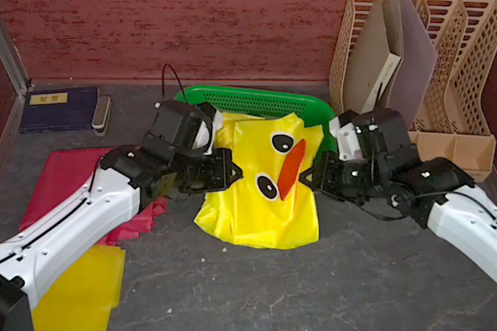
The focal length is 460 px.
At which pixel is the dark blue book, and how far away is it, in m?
(69, 110), 1.151 m
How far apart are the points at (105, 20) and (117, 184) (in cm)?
66.5
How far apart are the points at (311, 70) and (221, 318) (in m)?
0.68
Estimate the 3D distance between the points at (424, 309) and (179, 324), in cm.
46.6
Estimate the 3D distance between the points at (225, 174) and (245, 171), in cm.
11.7
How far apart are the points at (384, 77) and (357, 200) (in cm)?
31.7
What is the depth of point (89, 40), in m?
1.17
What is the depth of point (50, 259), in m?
0.47
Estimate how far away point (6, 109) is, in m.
1.21
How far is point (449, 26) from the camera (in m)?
1.07
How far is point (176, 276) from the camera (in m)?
0.90
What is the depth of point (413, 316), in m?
0.85
